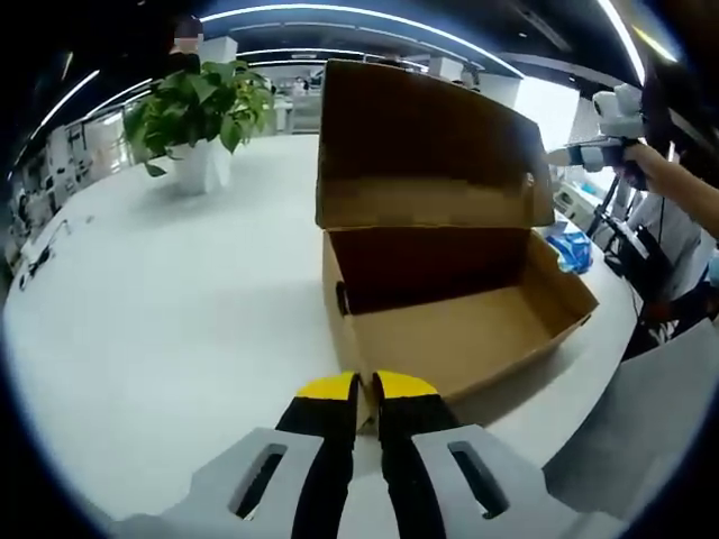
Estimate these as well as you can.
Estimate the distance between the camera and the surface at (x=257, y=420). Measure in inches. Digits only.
6
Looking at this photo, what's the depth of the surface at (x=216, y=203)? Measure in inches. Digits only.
15
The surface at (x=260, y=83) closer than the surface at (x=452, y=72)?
Yes.
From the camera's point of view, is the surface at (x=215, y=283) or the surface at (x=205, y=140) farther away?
surface at (x=205, y=140)
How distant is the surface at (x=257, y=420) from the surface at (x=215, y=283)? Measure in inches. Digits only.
7
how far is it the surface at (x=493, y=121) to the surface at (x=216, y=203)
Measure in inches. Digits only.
19
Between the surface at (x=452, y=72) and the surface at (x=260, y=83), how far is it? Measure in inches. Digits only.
251
